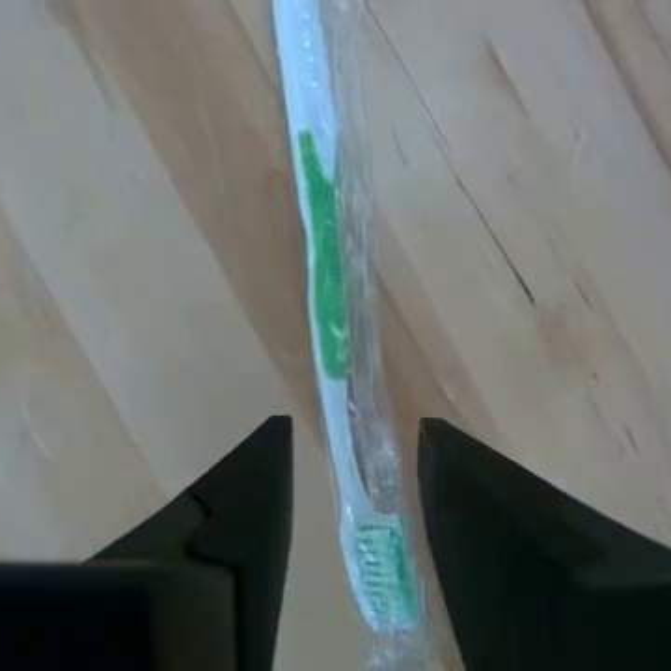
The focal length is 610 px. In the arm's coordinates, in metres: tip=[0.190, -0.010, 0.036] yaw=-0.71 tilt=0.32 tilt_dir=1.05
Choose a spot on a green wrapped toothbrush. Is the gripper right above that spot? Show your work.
Green wrapped toothbrush: at (334, 355)
Going straight down, the gripper lands at: (350, 400)
Gap right in the picture ~ -0.004 m
Gap up in the picture ~ 0.012 m
Picture right, in the arm's axes = (cos(yaw), sin(yaw)) = (cos(-0.71), sin(-0.71)) = (0.758, -0.652)
Picture up, in the arm's axes = (-sin(yaw), cos(yaw)) = (0.652, 0.758)
Move = gap right * picture right + gap up * picture up = -0.004 * (0.758, -0.652) + 0.012 * (0.652, 0.758) = (0.005, 0.012) m
Goal = tip + move = (0.190, -0.010) + (0.005, 0.012) = (0.195, 0.002) m
Length of the move = sqrt(0.005**2 + 0.012**2) = 0.013 m
Lined up (within 0.02 m)? 0.013 < 0.02, so yes
